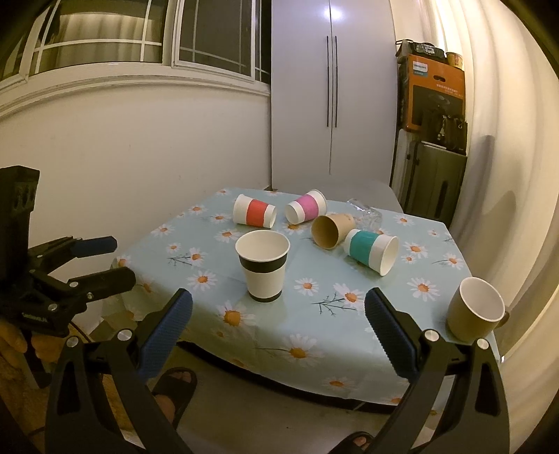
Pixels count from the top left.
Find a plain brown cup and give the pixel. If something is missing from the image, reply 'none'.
(332,231)
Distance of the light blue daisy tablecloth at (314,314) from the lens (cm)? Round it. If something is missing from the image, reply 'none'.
29 cm
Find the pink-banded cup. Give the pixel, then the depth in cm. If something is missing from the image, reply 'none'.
(306,207), 50 cm
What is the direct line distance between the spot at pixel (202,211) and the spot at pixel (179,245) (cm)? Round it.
18 cm
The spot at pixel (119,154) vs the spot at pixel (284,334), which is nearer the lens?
The spot at pixel (284,334)
